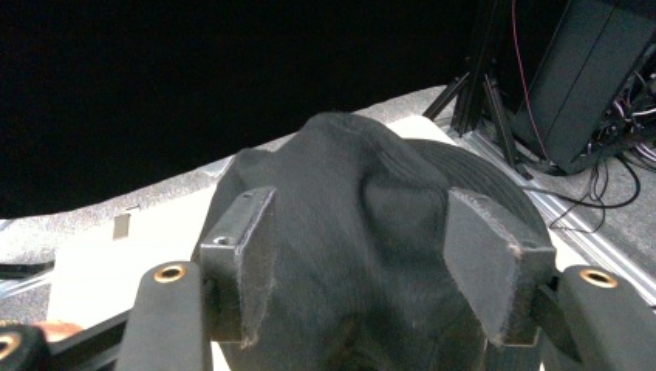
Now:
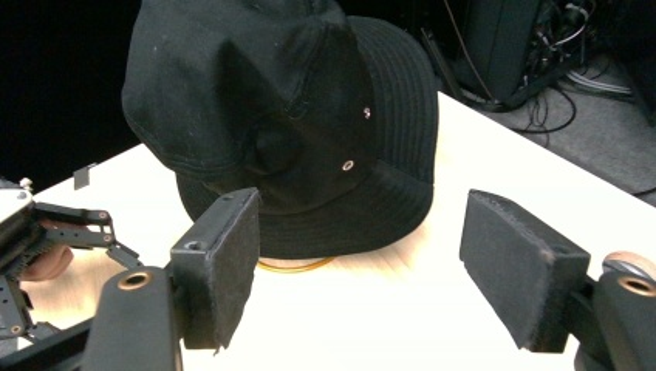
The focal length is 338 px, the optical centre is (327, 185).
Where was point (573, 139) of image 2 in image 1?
[632, 222]
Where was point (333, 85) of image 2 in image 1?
[462, 347]
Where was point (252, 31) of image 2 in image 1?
[384, 302]
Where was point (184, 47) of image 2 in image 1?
[288, 290]
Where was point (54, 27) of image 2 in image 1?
[120, 32]
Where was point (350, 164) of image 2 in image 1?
out of view
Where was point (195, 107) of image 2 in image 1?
[286, 356]
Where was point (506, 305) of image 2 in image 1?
on the gripper
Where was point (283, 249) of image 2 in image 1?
out of view
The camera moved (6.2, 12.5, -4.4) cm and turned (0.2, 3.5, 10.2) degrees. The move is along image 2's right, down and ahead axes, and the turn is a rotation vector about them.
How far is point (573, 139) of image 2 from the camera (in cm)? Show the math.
Match in image 1: (632, 222)
Lens distortion: small
With the camera's turn undone = (632, 222) rotated by (-0.2, -3.5, -10.2) degrees = (598, 171)
Shift in y = 171 - 139 = 32 px
Pixels from centre = 171 - 185 = -14 px
Depth = (focal length × move down - pixels from centre × move ahead) / shift = (338 × 12.5 - (-14) × (-4.4)) / 32 = (4225 - 61.6) / 32 = 4163.4 / 32 = 130.1 cm
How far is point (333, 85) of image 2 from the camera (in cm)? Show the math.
Match in image 1: (462, 347)
Lens distortion: small
With the camera's turn undone = (462, 347) rotated by (-0.2, -3.5, -10.2) degrees = (465, 320)
Shift in y = 320 - 85 = 235 px
Pixels from centre = 320 - 185 = 135 px
Depth = (focal length × move down - pixels from centre × move ahead) / shift = (338 × 12.5 - 135 × (-4.4)) / 235 = (4225 - (-594)) / 235 = 4819 / 235 = 20.5 cm
